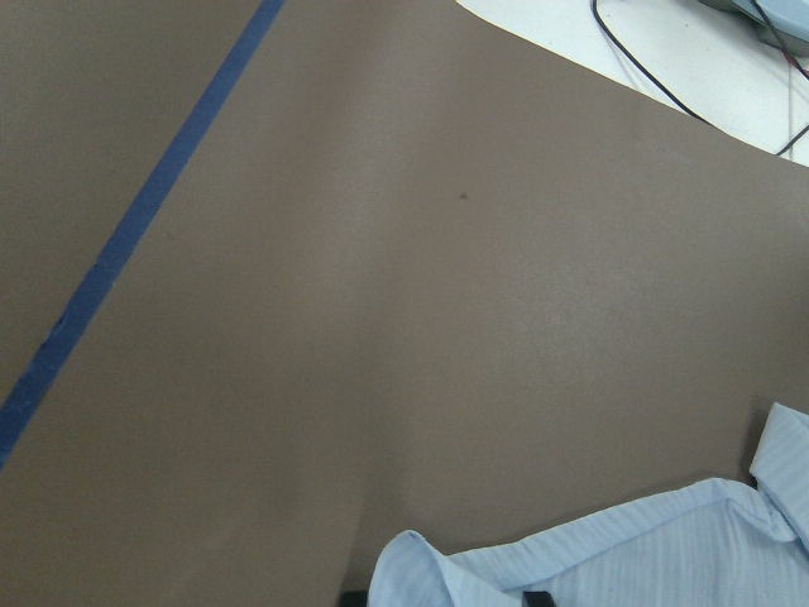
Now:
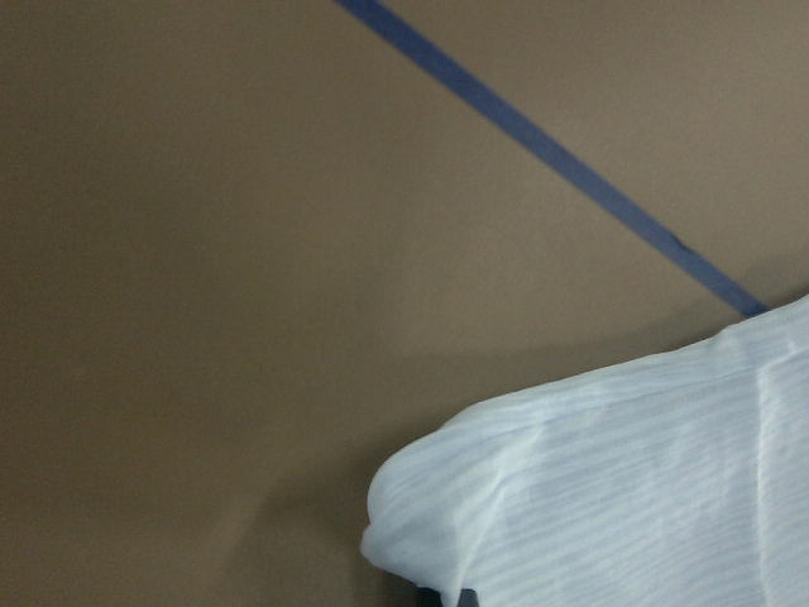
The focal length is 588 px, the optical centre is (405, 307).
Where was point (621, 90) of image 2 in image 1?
out of view
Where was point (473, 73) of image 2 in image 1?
out of view
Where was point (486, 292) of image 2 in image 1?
out of view
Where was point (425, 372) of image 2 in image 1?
out of view
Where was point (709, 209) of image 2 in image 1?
out of view
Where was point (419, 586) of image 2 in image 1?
out of view
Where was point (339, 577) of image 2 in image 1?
out of view
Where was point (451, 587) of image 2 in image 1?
out of view
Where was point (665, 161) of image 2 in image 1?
out of view
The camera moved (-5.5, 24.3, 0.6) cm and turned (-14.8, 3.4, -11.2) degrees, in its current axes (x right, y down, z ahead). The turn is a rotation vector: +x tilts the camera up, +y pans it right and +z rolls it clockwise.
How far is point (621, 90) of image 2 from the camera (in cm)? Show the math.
Match in image 1: out of view, so can't triangulate
Depth by eye ~ 22.6 cm
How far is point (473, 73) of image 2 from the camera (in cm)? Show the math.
Match in image 1: out of view, so can't triangulate
Depth by eye ~ 20.3 cm
